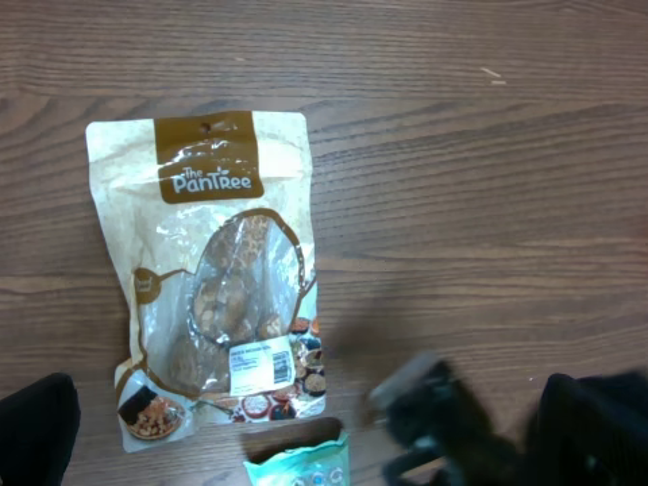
In this image, the package at x=201, y=177 sits on the gripper's left.
In this image, the printed white label at x=262, y=359 sits on the gripper's left.
The approach depth from the fingertips to the printed white label at x=262, y=359 is about 175 mm.
